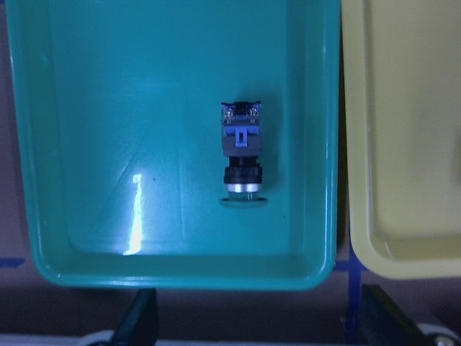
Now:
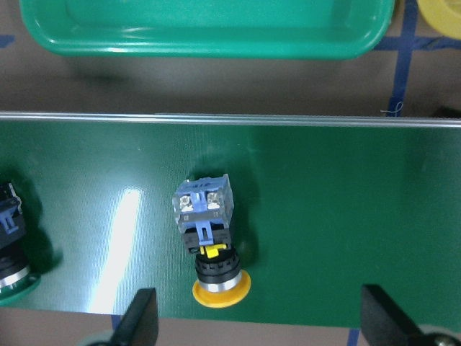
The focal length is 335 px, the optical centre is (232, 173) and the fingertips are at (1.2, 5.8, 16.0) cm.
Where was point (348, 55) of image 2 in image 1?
[300, 288]
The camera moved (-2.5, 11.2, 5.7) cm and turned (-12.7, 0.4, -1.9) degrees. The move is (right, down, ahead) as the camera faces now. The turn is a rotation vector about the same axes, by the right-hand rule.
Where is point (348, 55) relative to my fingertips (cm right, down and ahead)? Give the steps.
Match in image 1: (300, 288)
Lens distortion: small
Without the rotation = (300, 288) rotated by (12.7, -0.4, 1.9) degrees = (292, 212)
Parallax in y = 212 − 55 = 157 px
Pixels from centre = 212 − 173 = 39 px
Depth = (focal length × move down − pixels from centre × move ahead) / parallax = (335 × 11.2 − 39 × 5.7) / 157 = (3752 − 222.3) / 157 = 3529.7 / 157 = 22.5 cm
Right of the camera = (x − centre x) × depth / focal length = (348 − 232) × 22.5 / 335 = 7.8 cm
Down from the camera = (y − centre y) × depth / focal length = (55 − 173) × 22.5 / 335 = -7.9 cm
From the fingertips = (right, down, depth) − fingertips = (7.8, -7.9, 22.5) − (1.2, 5.8, 16.0) = (6.6, -13.7, 6.5) cm
Would the fingertips close on that exact spot? no
